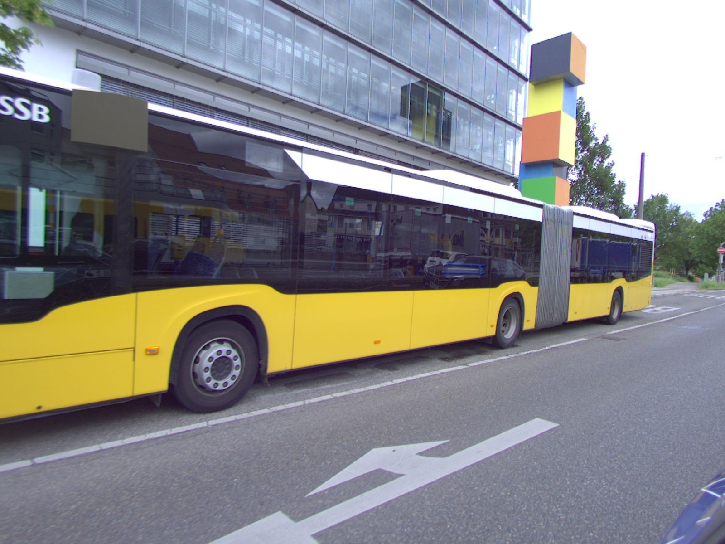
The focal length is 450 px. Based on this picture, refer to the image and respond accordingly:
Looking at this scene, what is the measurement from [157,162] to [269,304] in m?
1.77

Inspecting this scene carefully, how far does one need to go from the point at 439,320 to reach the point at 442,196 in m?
1.84

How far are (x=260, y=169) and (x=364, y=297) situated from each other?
2088 millimetres

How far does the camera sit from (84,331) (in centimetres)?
367

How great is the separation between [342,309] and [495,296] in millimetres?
3579

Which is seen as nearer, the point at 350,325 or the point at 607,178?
the point at 350,325

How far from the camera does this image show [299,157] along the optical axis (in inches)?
198

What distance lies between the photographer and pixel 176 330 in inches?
165

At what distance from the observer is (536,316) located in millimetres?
9274

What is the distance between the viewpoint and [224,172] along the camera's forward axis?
4.37 meters

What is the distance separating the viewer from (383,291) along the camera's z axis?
6.10 m

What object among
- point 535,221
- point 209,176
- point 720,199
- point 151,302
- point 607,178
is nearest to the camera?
point 151,302

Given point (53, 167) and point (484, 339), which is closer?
point (53, 167)

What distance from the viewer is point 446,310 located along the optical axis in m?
7.11

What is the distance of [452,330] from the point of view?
7.28 metres

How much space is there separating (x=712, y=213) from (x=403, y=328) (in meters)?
58.8

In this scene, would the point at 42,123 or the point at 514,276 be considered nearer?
the point at 42,123

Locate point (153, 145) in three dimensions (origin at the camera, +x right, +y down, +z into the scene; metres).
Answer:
(-1.83, -1.06, 3.90)

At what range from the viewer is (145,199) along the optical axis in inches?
153

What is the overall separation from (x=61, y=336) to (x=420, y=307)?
448 cm

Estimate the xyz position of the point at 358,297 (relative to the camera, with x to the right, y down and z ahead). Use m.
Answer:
(-0.06, 0.31, 5.77)

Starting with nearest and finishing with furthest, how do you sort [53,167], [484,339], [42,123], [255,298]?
[42,123]
[53,167]
[255,298]
[484,339]

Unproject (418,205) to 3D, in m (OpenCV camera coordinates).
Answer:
(0.79, -0.91, 6.45)
